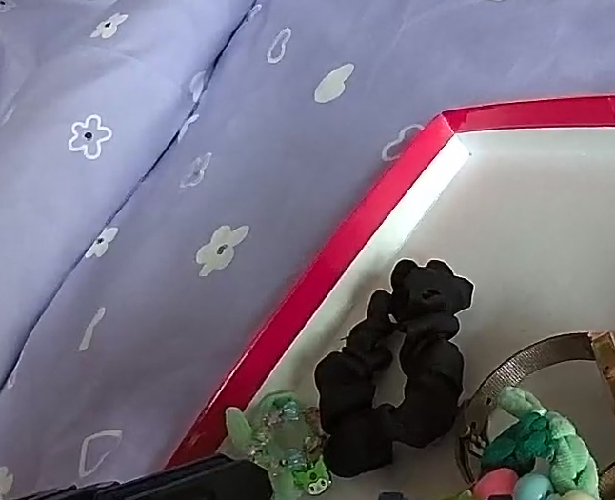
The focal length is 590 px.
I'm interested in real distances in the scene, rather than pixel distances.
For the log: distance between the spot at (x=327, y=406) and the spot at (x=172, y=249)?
267 millimeters
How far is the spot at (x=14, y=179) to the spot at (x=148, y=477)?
463 millimeters
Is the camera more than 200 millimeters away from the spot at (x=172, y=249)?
yes
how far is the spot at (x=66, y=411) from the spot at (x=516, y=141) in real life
345 millimeters
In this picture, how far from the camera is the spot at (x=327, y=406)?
203 millimeters
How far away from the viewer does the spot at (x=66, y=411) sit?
392 millimeters
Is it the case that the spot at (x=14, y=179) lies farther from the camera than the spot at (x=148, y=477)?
yes
